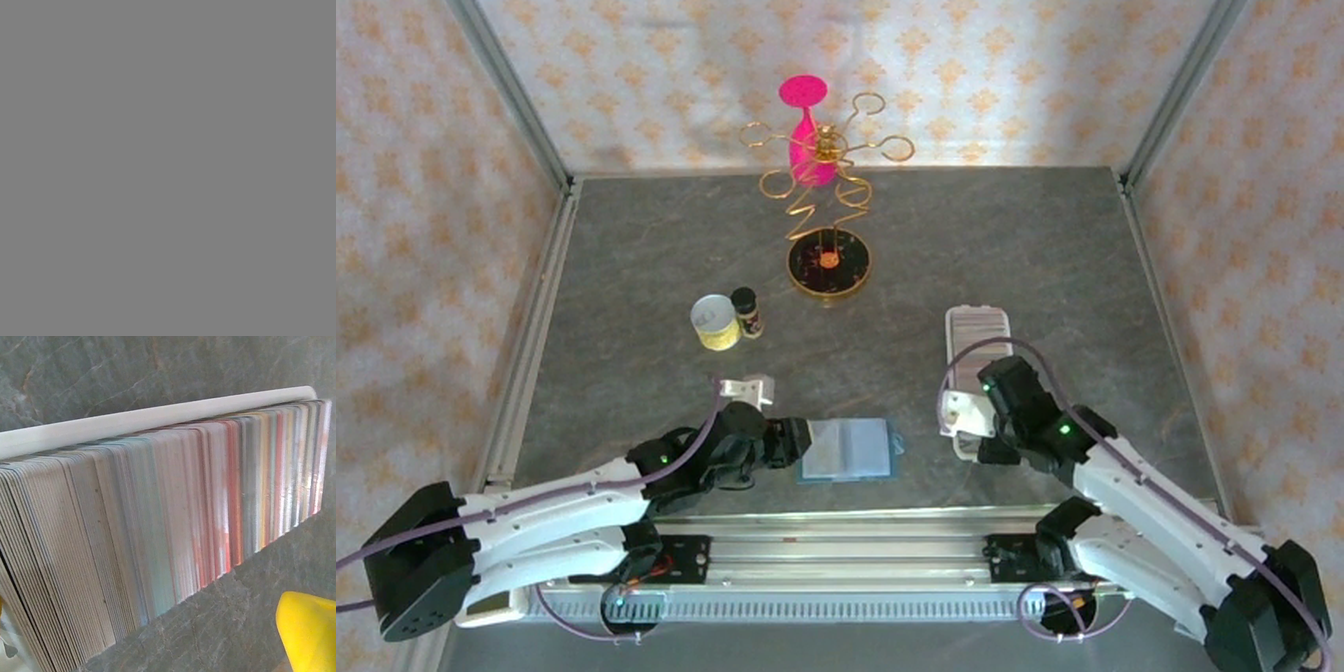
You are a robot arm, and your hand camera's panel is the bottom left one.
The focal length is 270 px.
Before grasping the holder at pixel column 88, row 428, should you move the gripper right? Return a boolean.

false

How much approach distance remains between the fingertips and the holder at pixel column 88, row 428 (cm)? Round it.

4

